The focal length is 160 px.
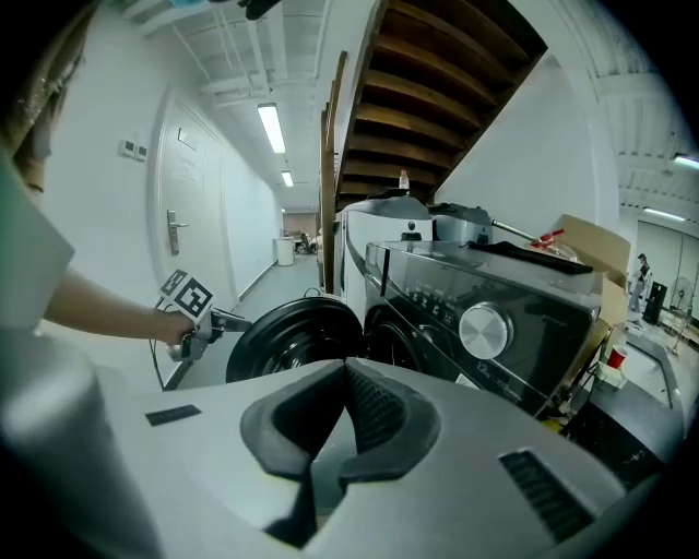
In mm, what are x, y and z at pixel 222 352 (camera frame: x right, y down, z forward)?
(-1027, 616, 1089)

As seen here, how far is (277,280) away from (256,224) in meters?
1.145

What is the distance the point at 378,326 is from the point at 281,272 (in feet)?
10.429

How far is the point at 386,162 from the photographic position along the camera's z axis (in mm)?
1478

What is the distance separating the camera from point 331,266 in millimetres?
1908

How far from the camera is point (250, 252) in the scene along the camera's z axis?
2.525m

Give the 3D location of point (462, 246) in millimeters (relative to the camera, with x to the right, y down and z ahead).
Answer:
(366, -98, 461)

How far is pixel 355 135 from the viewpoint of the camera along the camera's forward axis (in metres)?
1.152

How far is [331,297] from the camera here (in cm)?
127.0

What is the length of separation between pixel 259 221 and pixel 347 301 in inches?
112.38

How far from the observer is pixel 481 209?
1.036 m

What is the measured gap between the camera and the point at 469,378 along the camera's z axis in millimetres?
175

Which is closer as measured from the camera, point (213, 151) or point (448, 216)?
point (448, 216)

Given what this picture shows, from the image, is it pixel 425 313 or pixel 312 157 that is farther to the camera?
pixel 312 157

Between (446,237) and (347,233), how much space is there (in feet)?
2.542

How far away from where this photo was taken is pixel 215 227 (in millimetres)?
1517

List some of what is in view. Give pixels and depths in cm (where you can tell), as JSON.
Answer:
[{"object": "control knob", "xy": [487, 328], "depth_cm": 14.6}, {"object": "door", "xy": [293, 337]}]

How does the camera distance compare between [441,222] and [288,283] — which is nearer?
[441,222]
